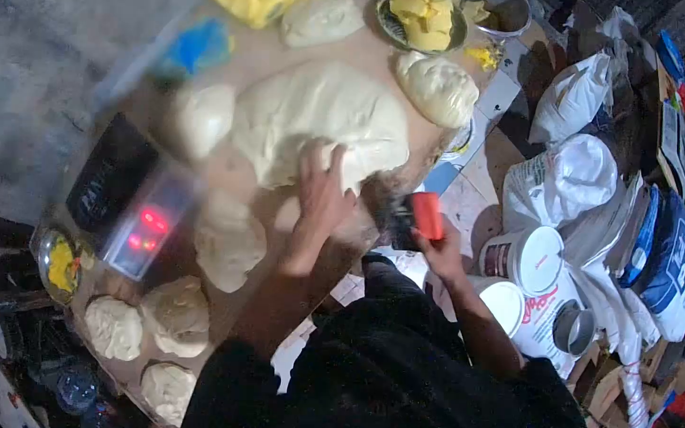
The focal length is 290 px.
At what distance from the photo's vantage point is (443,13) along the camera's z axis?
54.8 cm

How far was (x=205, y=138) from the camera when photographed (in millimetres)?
596

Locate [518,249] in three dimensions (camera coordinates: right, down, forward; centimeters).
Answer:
(75.0, 15.9, 107.0)

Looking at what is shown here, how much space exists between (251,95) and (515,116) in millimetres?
1563

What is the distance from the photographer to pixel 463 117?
0.595 metres

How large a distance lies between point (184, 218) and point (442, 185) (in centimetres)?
123.6

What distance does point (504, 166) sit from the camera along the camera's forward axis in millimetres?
1438

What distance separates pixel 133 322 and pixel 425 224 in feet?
2.452

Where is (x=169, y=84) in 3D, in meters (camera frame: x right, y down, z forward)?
(-0.437, -0.330, 0.594)

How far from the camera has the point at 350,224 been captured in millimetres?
618

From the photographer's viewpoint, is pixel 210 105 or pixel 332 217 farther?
pixel 210 105

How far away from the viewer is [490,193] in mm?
1432

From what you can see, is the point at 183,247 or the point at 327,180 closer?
the point at 327,180

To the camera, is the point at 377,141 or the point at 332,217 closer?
the point at 332,217

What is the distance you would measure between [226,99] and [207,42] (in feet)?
0.678

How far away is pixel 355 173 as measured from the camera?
60.5 cm

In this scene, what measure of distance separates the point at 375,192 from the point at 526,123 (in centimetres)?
140.4

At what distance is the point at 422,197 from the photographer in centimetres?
50.2

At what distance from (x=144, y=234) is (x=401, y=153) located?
2.011 feet

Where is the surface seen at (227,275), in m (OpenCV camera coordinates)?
(-0.238, 0.133, 0.567)

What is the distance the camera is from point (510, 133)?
1.467 meters
